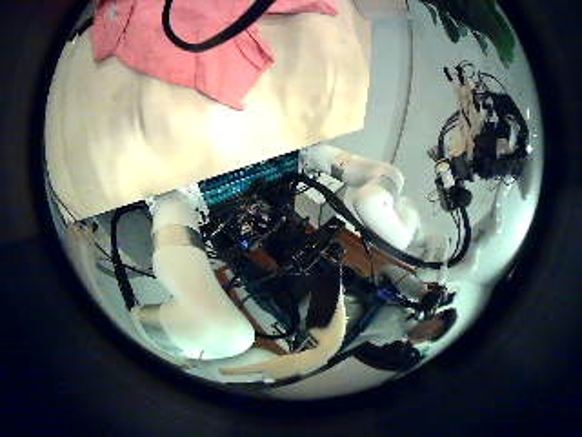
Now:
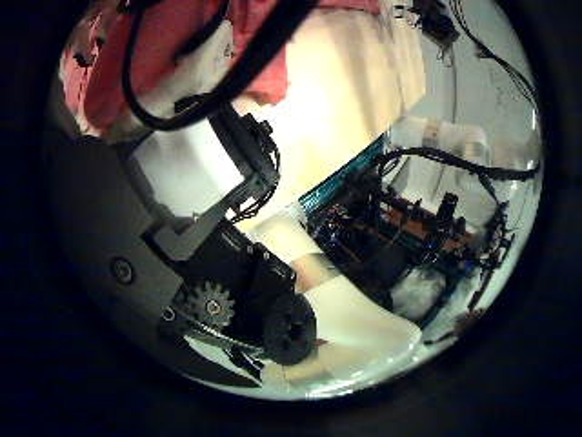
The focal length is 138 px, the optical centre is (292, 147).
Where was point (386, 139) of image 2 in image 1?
[301, 158]
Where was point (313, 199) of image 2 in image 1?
[215, 193]
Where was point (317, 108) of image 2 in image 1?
[215, 117]
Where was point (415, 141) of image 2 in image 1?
[325, 166]
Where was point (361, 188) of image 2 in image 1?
[263, 195]
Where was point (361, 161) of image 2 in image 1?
[271, 172]
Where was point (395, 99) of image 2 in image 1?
[312, 125]
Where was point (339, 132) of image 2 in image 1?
[234, 139]
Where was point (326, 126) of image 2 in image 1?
[221, 132]
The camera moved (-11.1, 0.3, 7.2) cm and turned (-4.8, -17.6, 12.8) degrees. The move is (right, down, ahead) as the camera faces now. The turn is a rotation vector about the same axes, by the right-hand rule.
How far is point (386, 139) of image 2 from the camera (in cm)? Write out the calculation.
Match in image 1: (301, 158)
Lens distortion: too large to triangulate
Depth ~ 38.3 cm
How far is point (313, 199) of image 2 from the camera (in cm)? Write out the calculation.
Match in image 1: (215, 193)
Lens distortion: too large to triangulate
Depth ~ 29.5 cm
